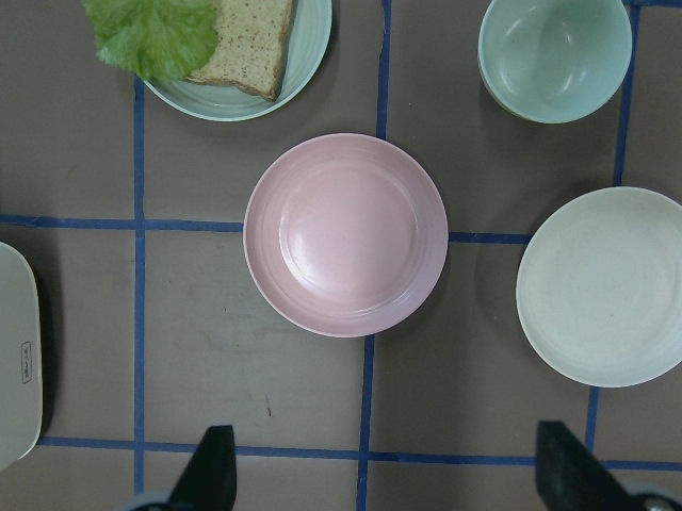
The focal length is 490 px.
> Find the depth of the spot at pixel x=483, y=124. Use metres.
0.494
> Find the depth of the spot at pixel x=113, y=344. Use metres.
0.517
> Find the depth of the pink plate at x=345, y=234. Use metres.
0.503
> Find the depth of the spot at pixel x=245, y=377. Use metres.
0.521
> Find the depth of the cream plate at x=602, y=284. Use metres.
0.504
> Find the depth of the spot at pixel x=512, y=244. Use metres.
0.506
